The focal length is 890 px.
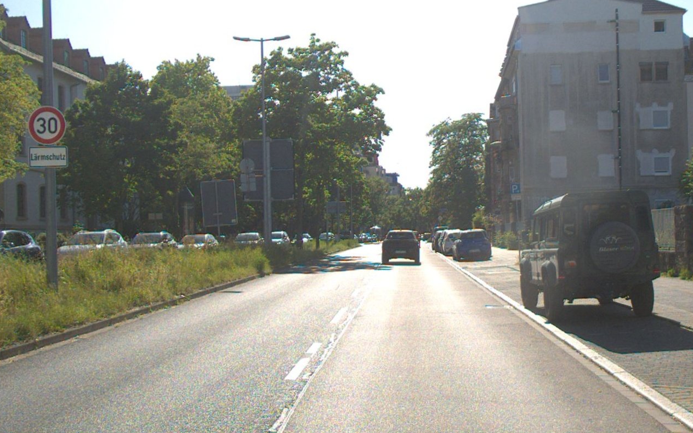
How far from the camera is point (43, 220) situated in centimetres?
6717

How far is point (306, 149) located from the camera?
50.3 meters

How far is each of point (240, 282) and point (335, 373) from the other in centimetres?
1677

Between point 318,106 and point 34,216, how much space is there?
94.1ft

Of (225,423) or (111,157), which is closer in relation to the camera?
(225,423)

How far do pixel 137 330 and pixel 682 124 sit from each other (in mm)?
65198

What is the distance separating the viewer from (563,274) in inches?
543

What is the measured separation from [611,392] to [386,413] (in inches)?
94.8

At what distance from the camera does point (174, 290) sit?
19.5 meters

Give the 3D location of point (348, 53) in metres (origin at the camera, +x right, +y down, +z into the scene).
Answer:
(0.12, -8.97, 51.36)

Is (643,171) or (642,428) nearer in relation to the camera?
(642,428)

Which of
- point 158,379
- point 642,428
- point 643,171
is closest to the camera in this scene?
point 642,428

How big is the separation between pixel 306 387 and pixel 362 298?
11.0 metres

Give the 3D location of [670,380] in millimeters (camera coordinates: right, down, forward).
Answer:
(3262, 1583, 8682)

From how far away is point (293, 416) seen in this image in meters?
7.25

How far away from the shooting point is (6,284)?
1203 centimetres

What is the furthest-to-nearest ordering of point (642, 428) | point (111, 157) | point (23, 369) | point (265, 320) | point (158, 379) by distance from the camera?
1. point (111, 157)
2. point (265, 320)
3. point (23, 369)
4. point (158, 379)
5. point (642, 428)

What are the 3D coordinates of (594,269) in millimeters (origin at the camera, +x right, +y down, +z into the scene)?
(3933, 808, 13808)

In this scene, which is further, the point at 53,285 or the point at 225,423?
the point at 53,285

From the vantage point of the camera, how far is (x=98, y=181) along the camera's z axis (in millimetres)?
51768

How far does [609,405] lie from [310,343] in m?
5.09

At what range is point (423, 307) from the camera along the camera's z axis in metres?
17.6

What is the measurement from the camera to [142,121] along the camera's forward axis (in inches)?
2198
